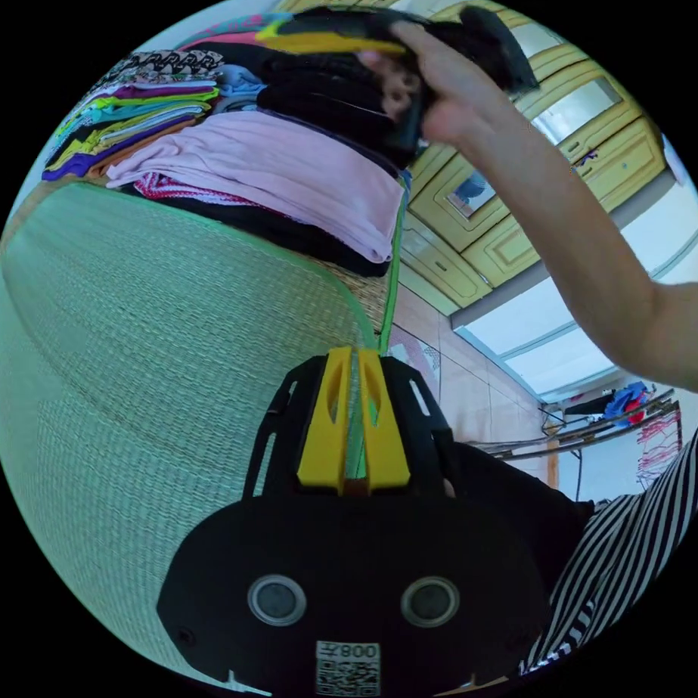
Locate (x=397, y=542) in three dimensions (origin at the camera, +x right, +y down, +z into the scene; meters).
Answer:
(0.012, 0.049, 0.039)

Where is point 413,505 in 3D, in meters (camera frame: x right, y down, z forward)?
(0.018, 0.043, 0.048)

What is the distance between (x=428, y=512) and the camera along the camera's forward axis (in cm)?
4.5

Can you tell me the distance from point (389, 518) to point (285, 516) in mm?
28

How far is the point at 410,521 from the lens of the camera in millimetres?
44

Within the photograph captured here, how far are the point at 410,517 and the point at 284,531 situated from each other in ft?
0.11

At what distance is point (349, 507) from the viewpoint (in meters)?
0.05

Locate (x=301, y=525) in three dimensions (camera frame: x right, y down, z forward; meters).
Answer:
(-0.013, 0.046, 0.044)

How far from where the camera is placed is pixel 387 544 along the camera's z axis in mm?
39

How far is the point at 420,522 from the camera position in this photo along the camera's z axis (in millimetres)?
43

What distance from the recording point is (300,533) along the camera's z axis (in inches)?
1.64

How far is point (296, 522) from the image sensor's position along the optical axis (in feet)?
0.14

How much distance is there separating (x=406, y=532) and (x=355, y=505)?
0.02 meters

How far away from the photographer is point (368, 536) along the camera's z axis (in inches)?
1.62

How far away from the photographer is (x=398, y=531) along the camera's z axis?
0.137 ft

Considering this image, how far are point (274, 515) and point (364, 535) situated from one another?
25 millimetres
